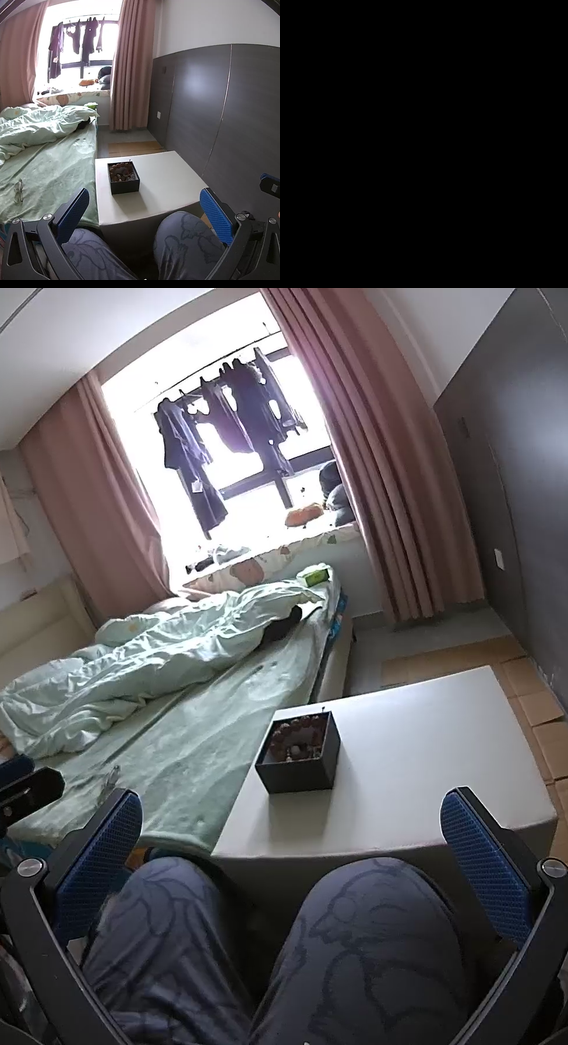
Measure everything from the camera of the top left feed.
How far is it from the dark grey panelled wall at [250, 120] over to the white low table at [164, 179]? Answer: 58.9 cm
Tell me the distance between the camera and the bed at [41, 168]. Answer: 50.6 cm
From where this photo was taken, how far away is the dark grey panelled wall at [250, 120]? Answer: 54.8 cm
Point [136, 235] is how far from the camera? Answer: 38.2 cm
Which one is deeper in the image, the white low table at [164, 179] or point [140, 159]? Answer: point [140, 159]
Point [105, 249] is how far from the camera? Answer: 24.1 cm
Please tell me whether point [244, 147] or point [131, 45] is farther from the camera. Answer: point [131, 45]
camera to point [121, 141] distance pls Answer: 181.6 cm
